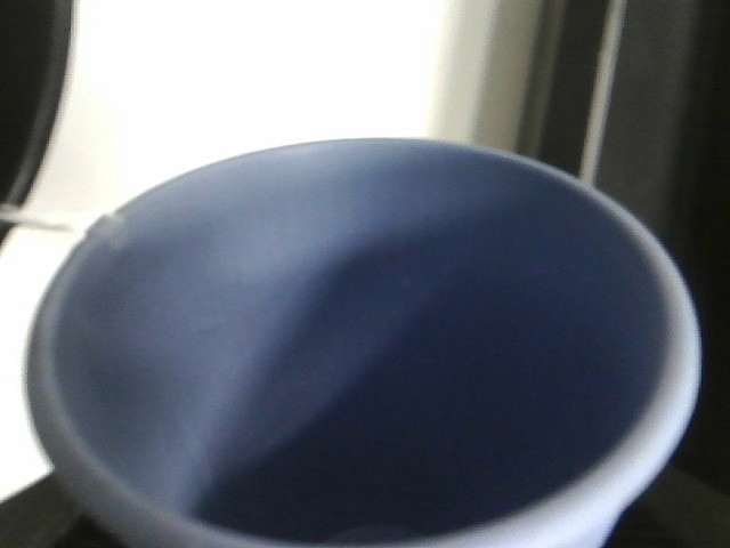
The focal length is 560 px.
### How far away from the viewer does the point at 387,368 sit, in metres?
0.129

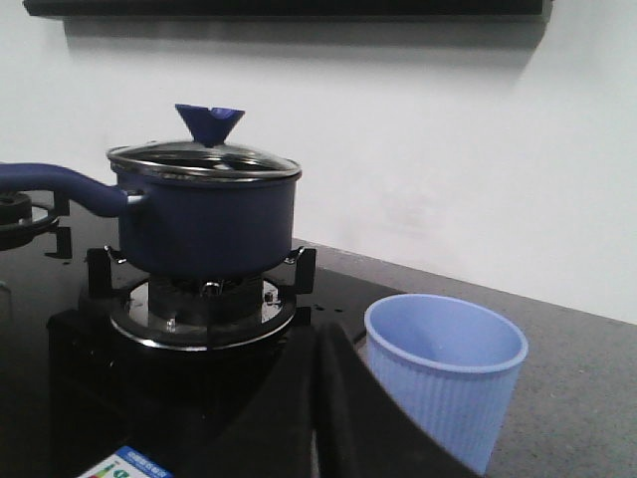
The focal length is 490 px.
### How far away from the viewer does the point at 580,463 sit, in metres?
0.319

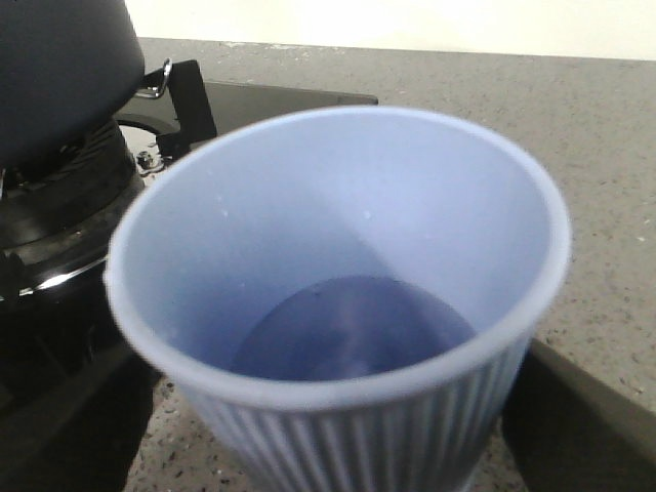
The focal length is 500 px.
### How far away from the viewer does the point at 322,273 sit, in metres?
0.131

